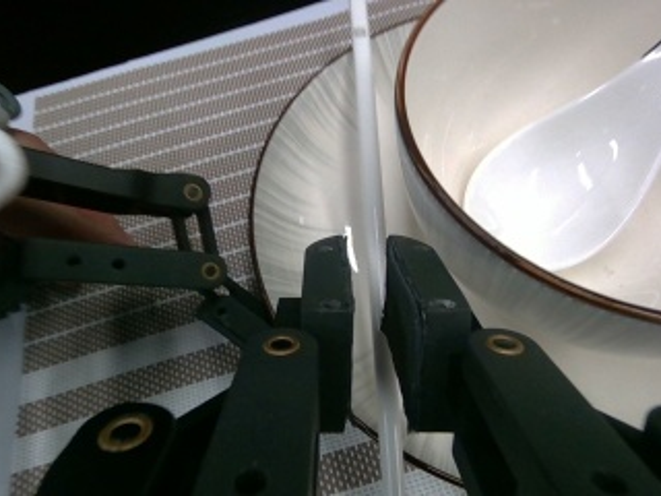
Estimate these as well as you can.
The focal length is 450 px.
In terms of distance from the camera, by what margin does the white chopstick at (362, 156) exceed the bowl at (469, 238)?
2.9 inches.
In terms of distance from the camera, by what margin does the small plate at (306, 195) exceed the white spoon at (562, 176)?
1.3 inches.
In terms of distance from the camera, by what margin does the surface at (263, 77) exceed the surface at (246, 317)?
3.7 inches.
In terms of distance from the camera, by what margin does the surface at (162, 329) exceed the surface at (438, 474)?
2.9 inches.
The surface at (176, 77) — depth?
9.1 inches.
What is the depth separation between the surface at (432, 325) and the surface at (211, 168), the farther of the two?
5.1 inches.
